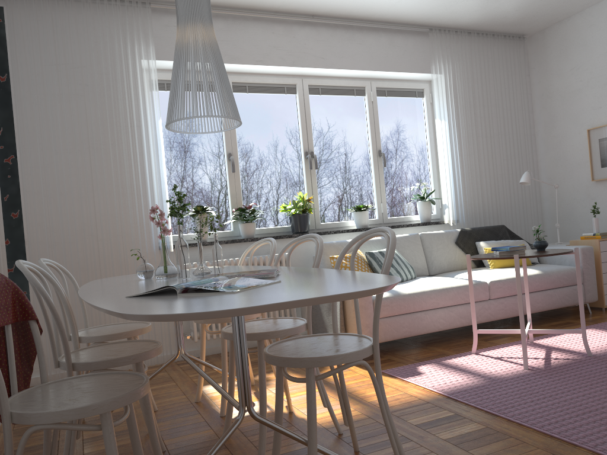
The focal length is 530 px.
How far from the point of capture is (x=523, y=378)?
9.59 ft

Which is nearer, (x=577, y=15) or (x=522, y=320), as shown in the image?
(x=522, y=320)

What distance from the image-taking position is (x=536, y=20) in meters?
5.41

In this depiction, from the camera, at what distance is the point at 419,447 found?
2.17 metres

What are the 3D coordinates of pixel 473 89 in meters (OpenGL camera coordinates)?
(1.79, 1.54, -5.51)

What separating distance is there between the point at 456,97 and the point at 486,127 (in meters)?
0.49

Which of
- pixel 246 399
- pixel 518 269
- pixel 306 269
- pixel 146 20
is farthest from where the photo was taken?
pixel 146 20

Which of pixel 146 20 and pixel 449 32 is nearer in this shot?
pixel 146 20

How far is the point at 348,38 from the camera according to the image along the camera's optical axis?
5.00 meters

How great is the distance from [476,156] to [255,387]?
3533mm

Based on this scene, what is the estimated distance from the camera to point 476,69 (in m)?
5.49

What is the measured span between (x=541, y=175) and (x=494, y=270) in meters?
1.95

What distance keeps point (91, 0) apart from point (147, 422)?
337cm

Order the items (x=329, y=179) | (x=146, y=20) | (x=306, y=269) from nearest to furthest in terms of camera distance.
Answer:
(x=306, y=269) < (x=146, y=20) < (x=329, y=179)

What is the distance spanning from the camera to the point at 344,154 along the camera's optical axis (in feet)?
17.2

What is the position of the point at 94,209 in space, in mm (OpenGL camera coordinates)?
(-1583, 207, -3981)

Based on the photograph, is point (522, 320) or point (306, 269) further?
point (522, 320)

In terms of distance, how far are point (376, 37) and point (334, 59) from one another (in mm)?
538

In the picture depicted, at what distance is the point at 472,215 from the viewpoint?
17.9 feet

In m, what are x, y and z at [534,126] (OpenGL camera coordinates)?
(2.60, 1.24, -5.91)

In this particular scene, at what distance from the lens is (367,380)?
10.5 feet

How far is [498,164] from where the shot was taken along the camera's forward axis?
559cm

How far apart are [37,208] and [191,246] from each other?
1159 mm
